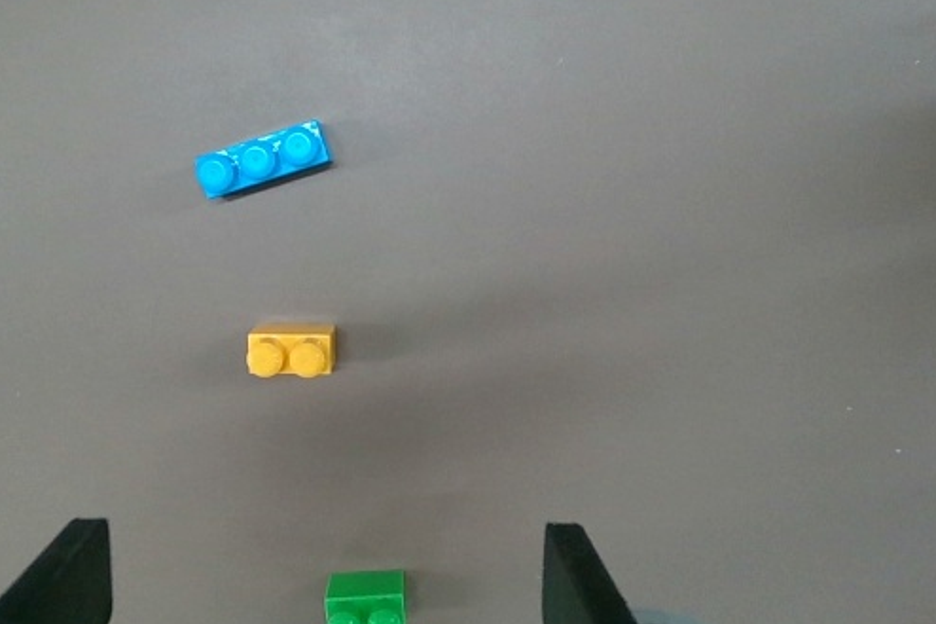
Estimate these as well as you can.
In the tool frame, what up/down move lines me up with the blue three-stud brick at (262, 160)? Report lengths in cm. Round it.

Up by 10 cm

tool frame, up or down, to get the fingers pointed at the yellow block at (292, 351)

Down

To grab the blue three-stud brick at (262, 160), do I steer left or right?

Left

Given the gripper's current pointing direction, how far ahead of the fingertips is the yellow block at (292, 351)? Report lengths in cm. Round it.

~38 cm

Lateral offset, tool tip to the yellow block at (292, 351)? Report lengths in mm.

Left by 53 mm

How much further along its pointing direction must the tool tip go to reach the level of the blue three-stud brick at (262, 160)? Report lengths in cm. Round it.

~37 cm

